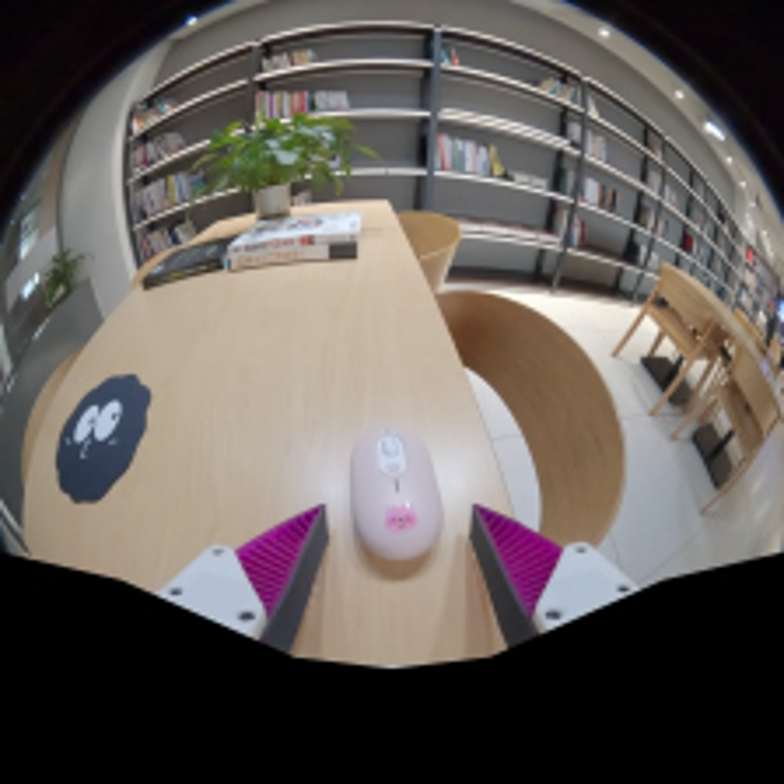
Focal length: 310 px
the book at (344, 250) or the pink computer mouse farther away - the book
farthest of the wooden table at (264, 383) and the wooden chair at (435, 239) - the wooden chair
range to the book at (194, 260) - 52 cm
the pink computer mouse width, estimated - 5 cm
